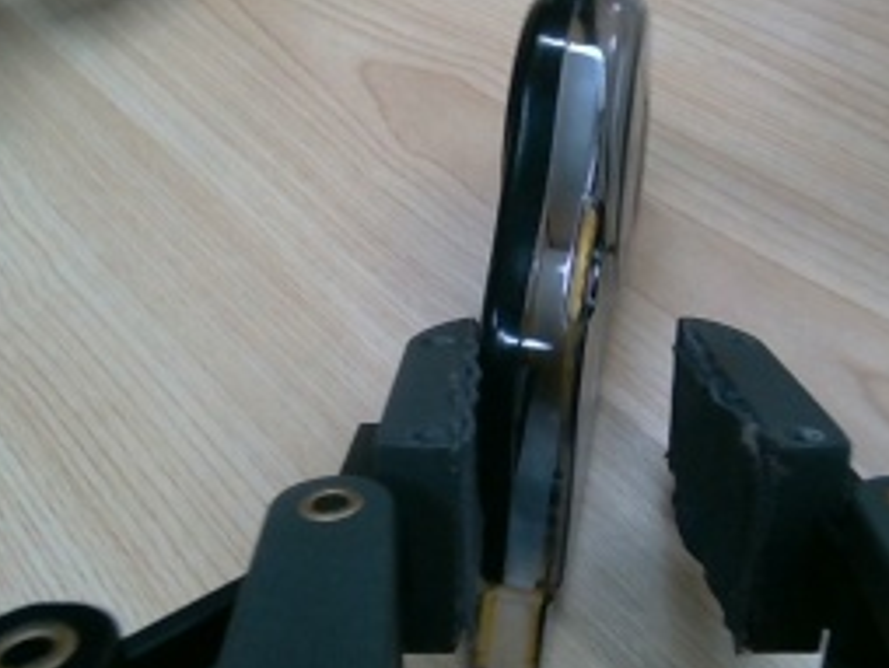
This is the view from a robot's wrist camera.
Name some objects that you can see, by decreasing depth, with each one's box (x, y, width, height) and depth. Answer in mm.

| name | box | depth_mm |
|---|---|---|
| black plastic part | [668, 318, 190, 333] | 82 |
| black plastic part | [374, 318, 106, 336] | 81 |

